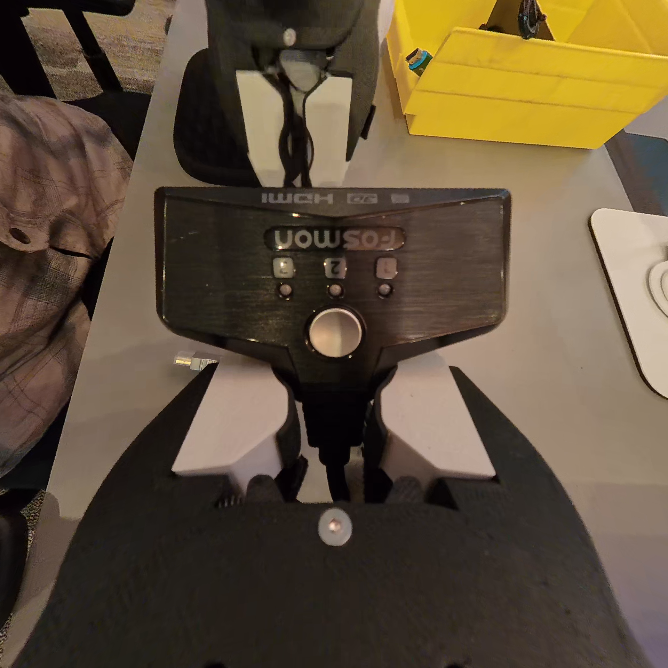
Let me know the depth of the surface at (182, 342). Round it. The camera is 0.22 meters from the surface at (182, 342).
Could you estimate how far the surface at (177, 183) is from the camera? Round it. 0.27 meters or so.
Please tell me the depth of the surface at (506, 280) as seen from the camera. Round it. 0.08 meters.
